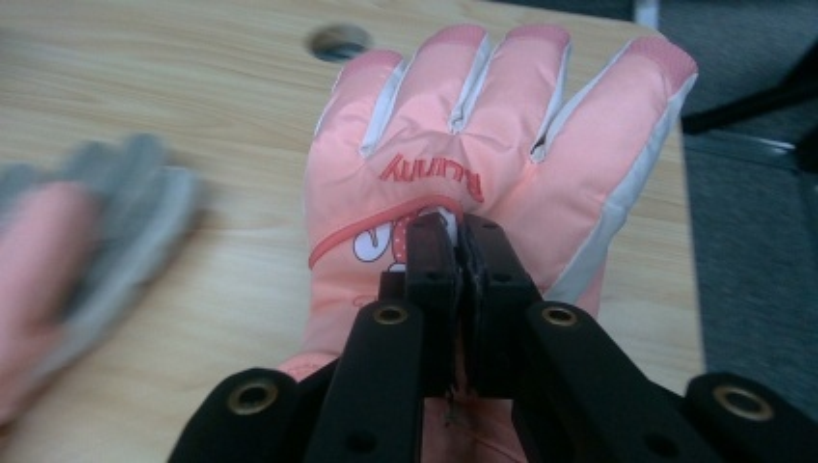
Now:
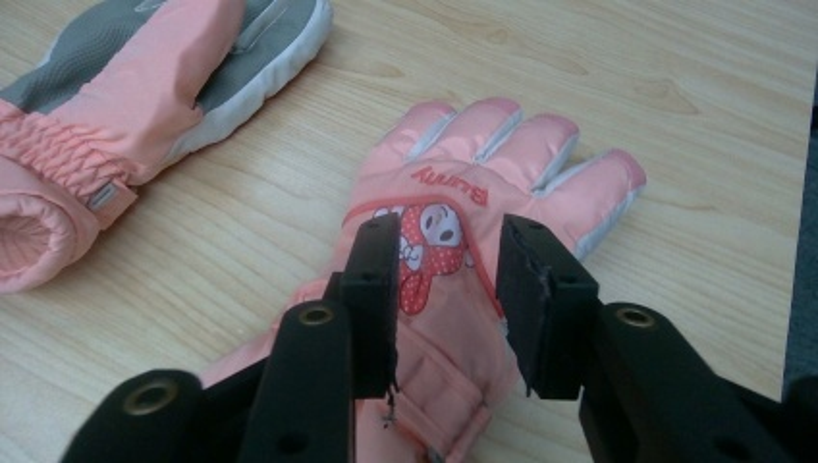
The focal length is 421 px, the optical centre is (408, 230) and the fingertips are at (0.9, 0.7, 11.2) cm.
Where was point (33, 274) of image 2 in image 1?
out of view
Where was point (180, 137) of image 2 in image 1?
[38, 366]
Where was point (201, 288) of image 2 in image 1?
out of view
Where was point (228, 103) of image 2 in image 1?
[97, 306]
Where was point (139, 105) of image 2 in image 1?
out of view
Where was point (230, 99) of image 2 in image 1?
[96, 304]
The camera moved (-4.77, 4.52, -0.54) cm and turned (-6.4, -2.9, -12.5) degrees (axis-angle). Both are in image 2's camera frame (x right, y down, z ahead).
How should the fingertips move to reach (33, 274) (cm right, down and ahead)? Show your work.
Match in image 1: out of view, so can't triangulate
Depth by eye ≈ 15.9 cm
Right of the camera = (x − centre x) × depth / focal length = (33 − 408) × 15.9 / 421 = -14.2 cm
Down from the camera = (y − centre y) × depth / focal length = (274 − 230) × 15.9 / 421 = 1.7 cm
Offset = (right, down, depth) − fingertips = (-14.2, 1.7, 15.9) − (0.9, 0.7, 11.2) = (-15.1, 1.0, 4.7) cm
If I closed now, would that point be between the fingertips? no
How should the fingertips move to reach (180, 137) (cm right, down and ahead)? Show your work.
Match in image 1: (38, 366)
Lens distortion: small
With the camera's turn undone = (38, 366) rotated by (6.4, 2.9, 12.5) degrees = (66, 236)
Shift in x = 66 − 180 = -114 px
Pixels from centre = 66 − 408 = -342 px
Depth = (focal length × move right − pixels from centre × move ahead) / shift = (421 × (-4.77) − (-342) × (-0.54)) / (-114) = (-2008.17 − 184.68) / (-114) = -2192.85 / (-114) = 19.2 cm
Right of the camera = (x − centre x) × depth / focal length = (180 − 408) × 19.2 / 421 = -10.4 cm
Down from the camera = (y − centre y) × depth / focal length = (137 − 230) × 19.2 / 421 = -4.2 cm
Offset = (right, down, depth) − fingertips = (-10.4, -4.2, 19.2) − (0.9, 0.7, 11.2) = (-11.3, -4.9, 8.0) cm
If I closed now, would that point be between the fingertips? no
